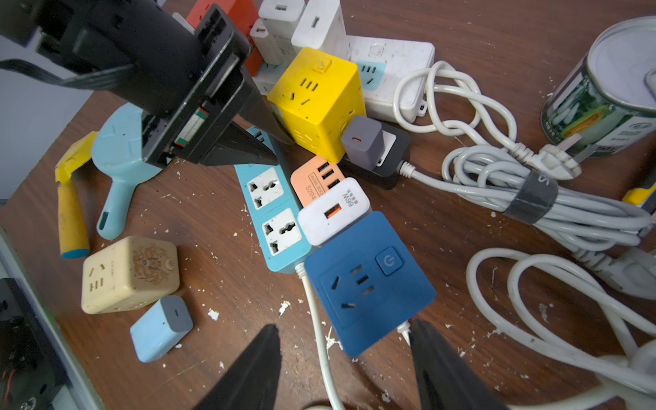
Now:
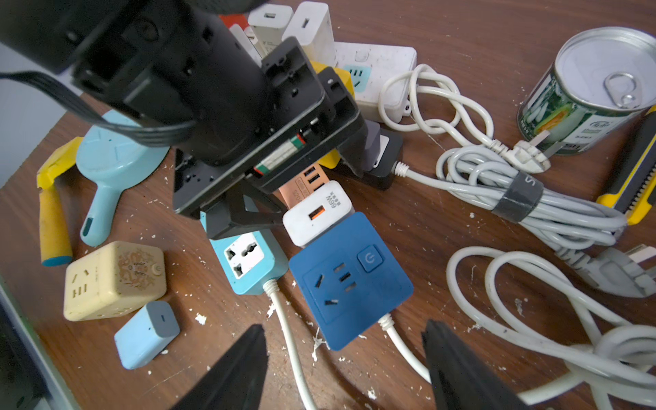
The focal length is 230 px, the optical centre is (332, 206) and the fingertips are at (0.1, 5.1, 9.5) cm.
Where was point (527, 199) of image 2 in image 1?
[541, 200]
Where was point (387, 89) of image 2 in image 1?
[402, 87]
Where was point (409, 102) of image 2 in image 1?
[425, 102]
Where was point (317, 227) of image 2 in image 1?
[333, 226]
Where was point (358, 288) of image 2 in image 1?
[377, 292]
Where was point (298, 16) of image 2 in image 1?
[308, 12]
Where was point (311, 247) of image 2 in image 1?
[326, 247]
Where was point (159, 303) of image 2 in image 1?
[172, 298]
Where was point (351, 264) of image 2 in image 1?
[369, 267]
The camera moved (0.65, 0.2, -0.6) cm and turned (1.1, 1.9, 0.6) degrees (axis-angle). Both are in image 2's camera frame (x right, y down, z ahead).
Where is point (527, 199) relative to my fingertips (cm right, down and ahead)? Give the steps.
Match in image 1: (541, 200)
Lens distortion: small
Without the rotation = (541, 200) rotated by (-1.1, -1.9, -0.6) degrees = (527, 202)
Shift in y = 202 - 199 = 3 px, too small to triangulate
Estimated depth ≈ 18.7 cm
Right of the camera = (x - centre x) · depth / focal length = (527 - 332) · 18.7 / 230 = 15.9 cm
Down from the camera = (y - centre y) · depth / focal length = (199 - 206) · 18.7 / 230 = -0.6 cm
Offset = (right, down, depth) - fingertips = (15.9, -0.6, 18.7) - (0.1, 5.1, 9.5) = (15.8, -5.7, 9.2) cm
Between the fingers? no
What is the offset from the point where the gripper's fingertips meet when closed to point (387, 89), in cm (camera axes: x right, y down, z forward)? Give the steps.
Match in image 1: (402, 87)
Lens distortion: small
Without the rotation = (402, 87) rotated by (-1.1, -1.9, -0.6) degrees = (392, 93)
Shift in x = 392 - 387 = 5 px, too small to triangulate
Estimated depth ≈ 25.4 cm
Right of the camera ≈ 6.0 cm
Down from the camera ≈ -12.1 cm
Offset = (right, down, depth) - fingertips = (6.0, -12.1, 25.4) - (0.1, 5.1, 9.5) = (5.9, -17.2, 15.9) cm
Between the fingers? no
